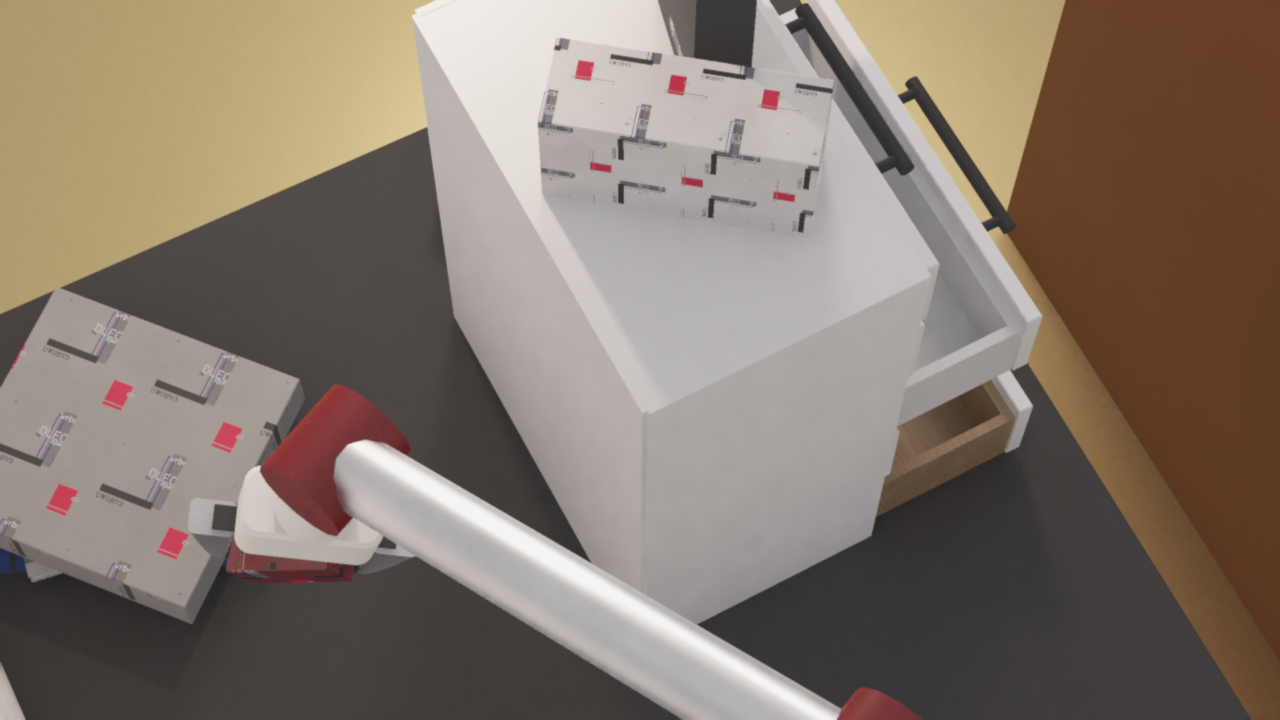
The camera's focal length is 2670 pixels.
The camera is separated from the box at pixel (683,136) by 5 ft.
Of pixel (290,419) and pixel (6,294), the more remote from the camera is pixel (6,294).
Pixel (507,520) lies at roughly 5 ft from the camera.
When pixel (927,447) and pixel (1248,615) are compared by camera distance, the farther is pixel (1248,615).
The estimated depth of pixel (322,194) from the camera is 7 ft.
